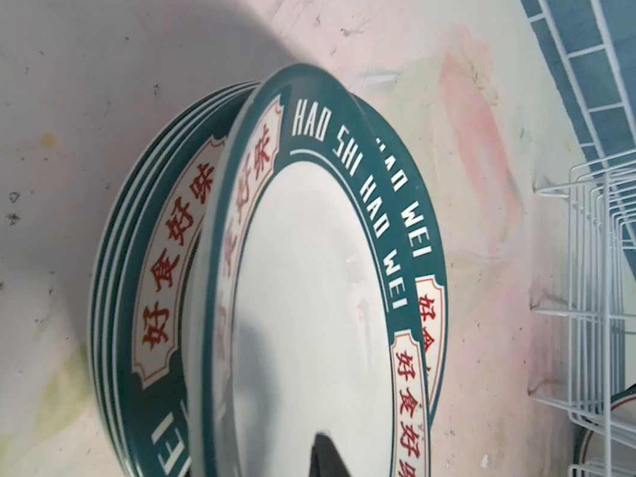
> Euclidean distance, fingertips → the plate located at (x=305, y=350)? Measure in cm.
about 7.3 cm
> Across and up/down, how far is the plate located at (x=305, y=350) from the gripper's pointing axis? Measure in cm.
right: 1.8 cm, then down: 3.0 cm
